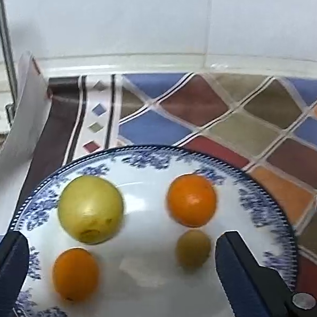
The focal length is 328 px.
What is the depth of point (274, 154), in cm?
32.6
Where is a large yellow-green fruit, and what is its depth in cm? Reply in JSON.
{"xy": [92, 209], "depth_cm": 21.7}
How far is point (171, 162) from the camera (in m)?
0.303
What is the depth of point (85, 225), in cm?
21.5
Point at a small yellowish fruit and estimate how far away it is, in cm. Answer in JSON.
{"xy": [194, 249], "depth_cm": 21.0}
